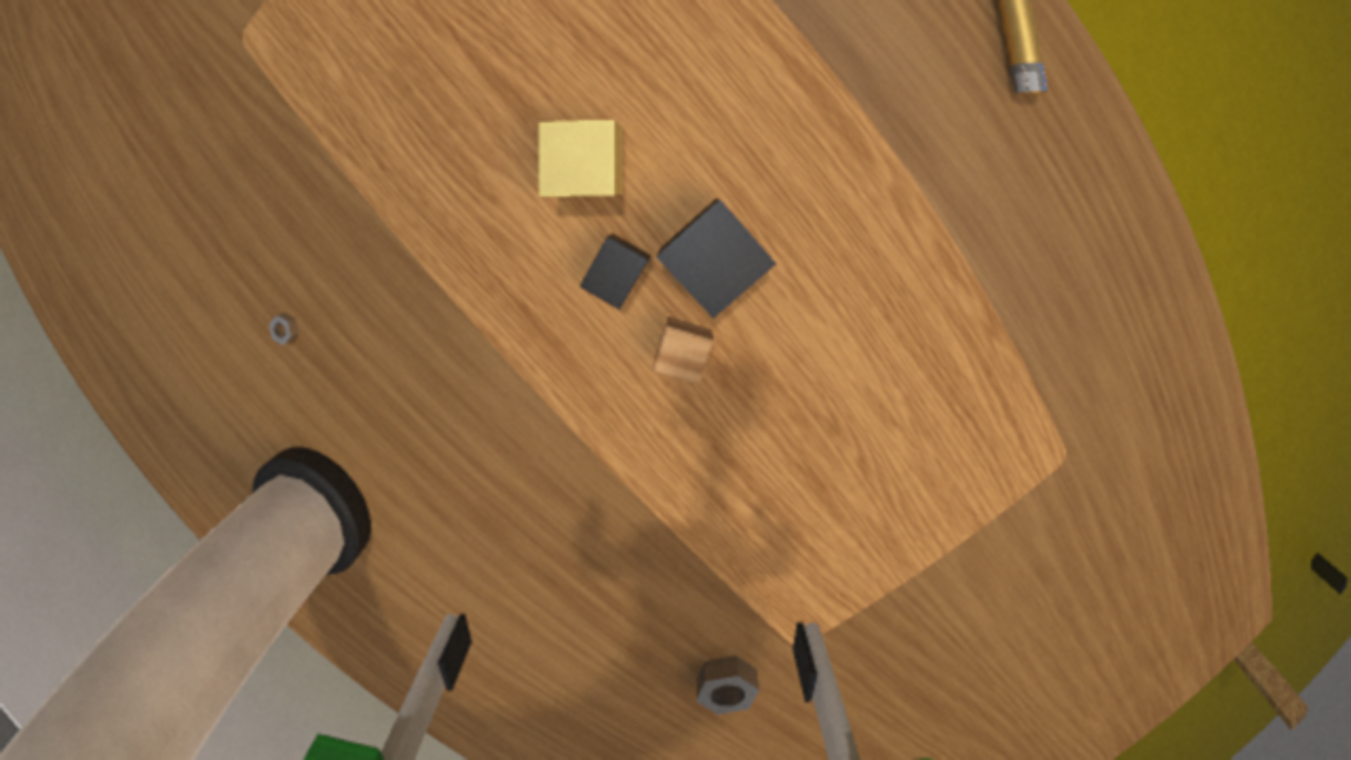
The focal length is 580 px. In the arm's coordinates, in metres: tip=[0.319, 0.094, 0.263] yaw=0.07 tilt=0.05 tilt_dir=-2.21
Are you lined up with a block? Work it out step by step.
Block: at (682, 351)
Where the gripper would land: (662, 385)
Error right in the image ≈ 0.011 m
Error up in the image ≈ 0.026 m
Image right, in the arm's axes = (cos(yaw), sin(yaw)) = (cos(0.07), sin(0.07)) = (0.998, 0.070)
Image up, in the arm's axes = (-sin(yaw), cos(yaw)) = (-0.070, 0.998)
Move = error right × image right + error up × image up = 0.011 × (0.998, 0.070) + 0.026 × (-0.070, 0.998) = (0.009, 0.027) m
Goal = tip + move = (0.319, 0.094) + (0.009, 0.027) = (0.328, 0.121) m
Distance to move = √(0.009² + 0.027²) = 0.028 m
Lined up (within 0.02 m)? 0.028 ≥ 0.02, so no
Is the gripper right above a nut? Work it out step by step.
Nut: at (722, 674)
Where the gripper would land: (662, 385)
Error right in the image ≈ 0.041 m
Error up in the image ≈ -0.199 m
Image right, in the arm's axes = (cos(yaw), sin(yaw)) = (cos(0.07), sin(0.07)) = (0.998, 0.070)
Image up, in the arm's axes = (-sin(yaw), cos(yaw)) = (-0.070, 0.998)
Move = error right × image right + error up × image up = 0.041 × (0.998, 0.070) + (-0.199) × (-0.070, 0.998) = (0.055, -0.196) m
Goal = tip + move = (0.319, 0.094) + (0.055, -0.196) = (0.374, -0.102) m
Distance to move = √(0.055² + (-0.196)²) = 0.204 m
Lined up (within 0.02 m)? 0.204 ≥ 0.02, so no
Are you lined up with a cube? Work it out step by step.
Cube: at (714, 258)
Where the gripper would land: (662, 385)
Error right in the image ≈ 0.024 m
Error up in the image ≈ 0.071 m
Image right, in the arm's axes = (cos(yaw), sin(yaw)) = (cos(0.07), sin(0.07)) = (0.998, 0.070)
Image up, in the arm's axes = (-sin(yaw), cos(yaw)) = (-0.070, 0.998)
Move = error right × image right + error up × image up = 0.024 × (0.998, 0.070) + 0.071 × (-0.070, 0.998) = (0.019, 0.073) m
Goal = tip + move = (0.319, 0.094) + (0.019, 0.073) = (0.338, 0.167) m
Distance to move = √(0.019² + 0.073²) = 0.075 m
Lined up (within 0.02 m)? 0.075 ≥ 0.02, so no
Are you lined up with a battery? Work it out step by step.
Battery: at (1022, 47)
Where the gripper would land: (662, 385)
Error right in the image ≈ 0.181 m
Error up in the image ≈ 0.190 m
Image right, in the arm's axes = (cos(yaw), sin(yaw)) = (cos(0.07), sin(0.07)) = (0.998, 0.070)
Image up, in the arm's axes = (-sin(yaw), cos(yaw)) = (-0.070, 0.998)
Move = error right × image right + error up × image up = 0.181 × (0.998, 0.070) + 0.190 × (-0.070, 0.998) = (0.167, 0.202) m
Goal = tip + move = (0.319, 0.094) + (0.167, 0.202) = (0.486, 0.296) m
Distance to move = √(0.167² + 0.202²) = 0.262 m
Lined up (within 0.02 m)? 0.262 ≥ 0.02, so no
